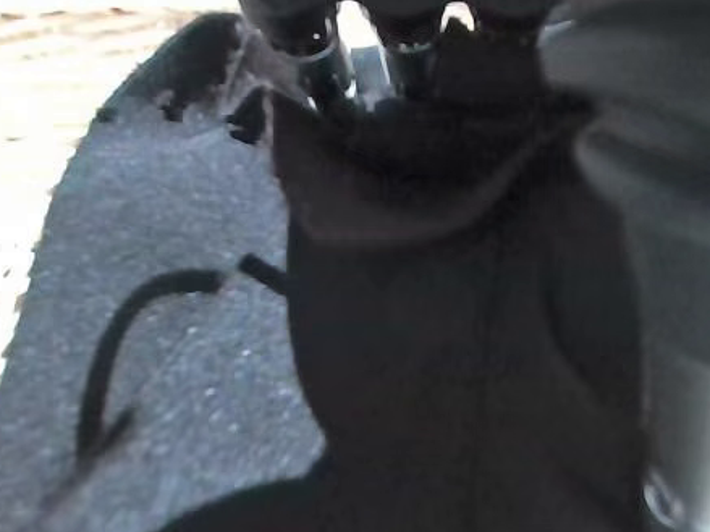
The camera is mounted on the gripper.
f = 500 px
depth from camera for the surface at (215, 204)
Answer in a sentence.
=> In this image, the depth of the surface at (215, 204) is roughly 132 millimeters.
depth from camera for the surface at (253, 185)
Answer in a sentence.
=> In this image, the depth of the surface at (253, 185) is roughly 134 millimeters.
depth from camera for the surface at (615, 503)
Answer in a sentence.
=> In this image, the depth of the surface at (615, 503) is roughly 92 millimeters.
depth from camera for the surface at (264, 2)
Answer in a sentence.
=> In this image, the depth of the surface at (264, 2) is roughly 87 millimeters.
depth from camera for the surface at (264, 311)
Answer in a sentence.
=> In this image, the depth of the surface at (264, 311) is roughly 121 millimeters.
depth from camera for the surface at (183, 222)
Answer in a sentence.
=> In this image, the depth of the surface at (183, 222) is roughly 131 millimeters.
